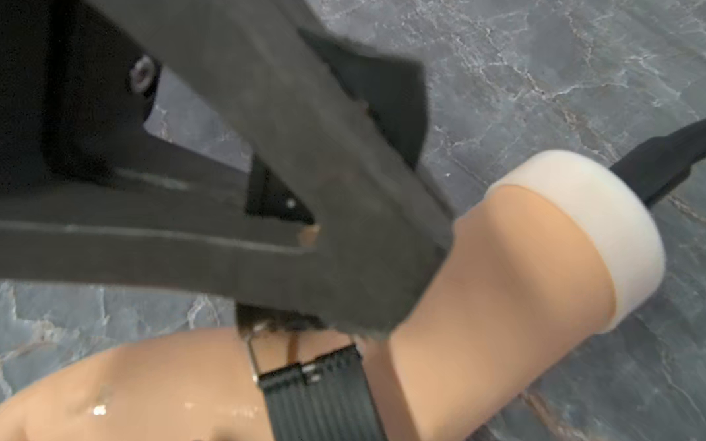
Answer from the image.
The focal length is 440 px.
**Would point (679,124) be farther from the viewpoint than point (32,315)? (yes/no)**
Yes

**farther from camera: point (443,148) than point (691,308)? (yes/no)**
Yes

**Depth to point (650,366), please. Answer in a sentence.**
In this image, the depth of point (650,366) is roughly 15.3 centimeters.

